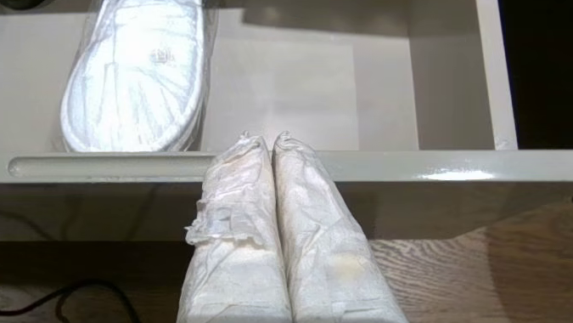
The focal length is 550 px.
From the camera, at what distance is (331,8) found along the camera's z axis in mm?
589

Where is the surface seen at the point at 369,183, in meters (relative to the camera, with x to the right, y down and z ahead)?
(0.048, 0.013, 0.332)

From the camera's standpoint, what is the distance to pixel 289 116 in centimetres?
56.0

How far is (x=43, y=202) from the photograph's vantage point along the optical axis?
15.10 inches

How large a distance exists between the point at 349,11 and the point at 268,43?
91 millimetres

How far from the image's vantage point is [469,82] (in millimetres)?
454

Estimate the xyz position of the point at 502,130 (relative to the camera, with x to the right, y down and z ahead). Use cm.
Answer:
(15.4, -2.2, 41.3)

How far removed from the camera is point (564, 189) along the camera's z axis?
0.35 metres

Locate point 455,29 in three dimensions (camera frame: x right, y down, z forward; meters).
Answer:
(0.138, -0.109, 0.477)

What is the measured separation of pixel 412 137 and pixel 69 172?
0.34 metres

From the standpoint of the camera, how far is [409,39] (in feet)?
1.90

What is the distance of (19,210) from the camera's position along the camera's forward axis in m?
0.40

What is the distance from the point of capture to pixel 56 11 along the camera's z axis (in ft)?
1.88

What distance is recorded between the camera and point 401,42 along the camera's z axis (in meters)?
0.58
